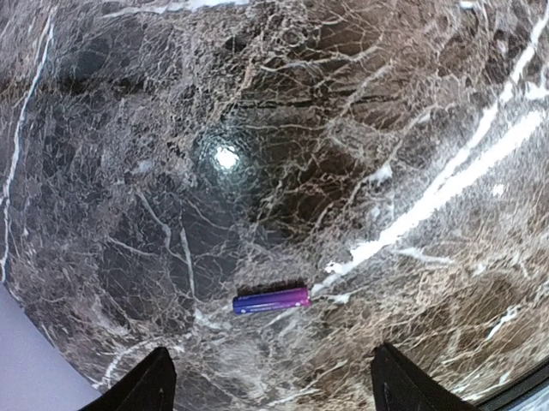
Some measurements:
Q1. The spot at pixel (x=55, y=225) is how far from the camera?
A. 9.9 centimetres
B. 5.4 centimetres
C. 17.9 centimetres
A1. C. 17.9 centimetres

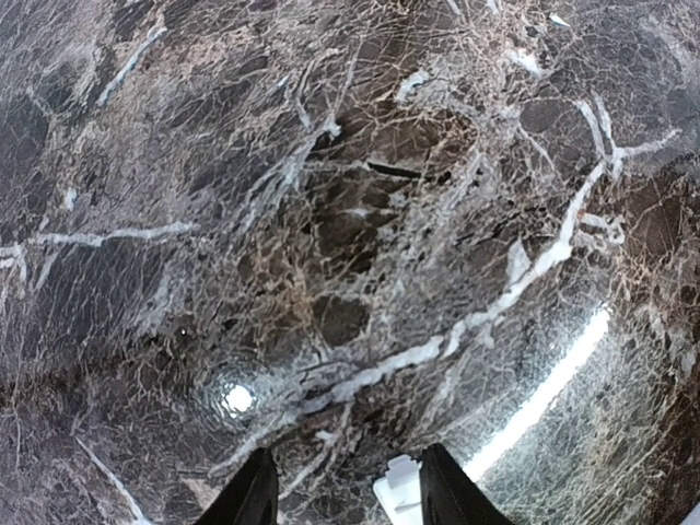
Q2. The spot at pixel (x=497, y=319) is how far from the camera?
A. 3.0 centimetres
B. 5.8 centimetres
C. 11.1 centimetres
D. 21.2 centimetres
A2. C. 11.1 centimetres

